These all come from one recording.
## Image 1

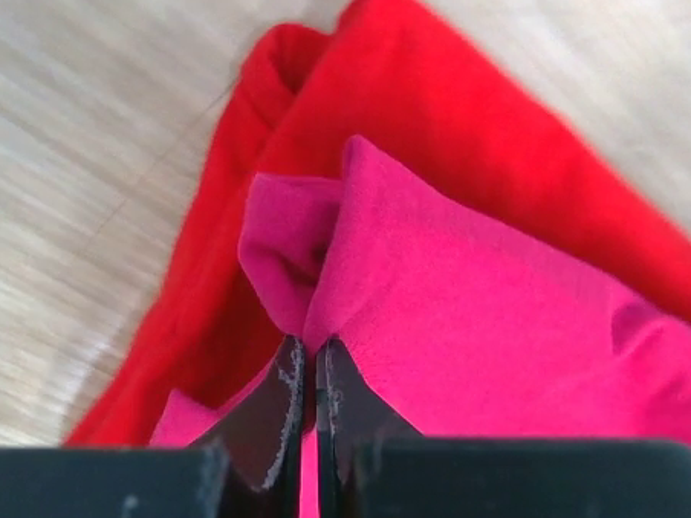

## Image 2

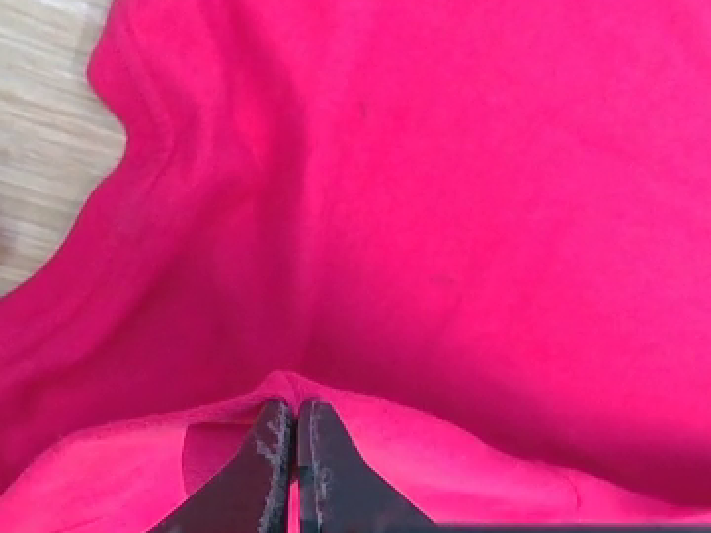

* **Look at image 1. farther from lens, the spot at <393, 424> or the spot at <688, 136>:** the spot at <688, 136>
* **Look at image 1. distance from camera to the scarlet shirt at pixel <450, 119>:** 233 mm
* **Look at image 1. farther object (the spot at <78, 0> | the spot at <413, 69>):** the spot at <413, 69>
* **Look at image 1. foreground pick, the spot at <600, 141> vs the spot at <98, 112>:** the spot at <98, 112>
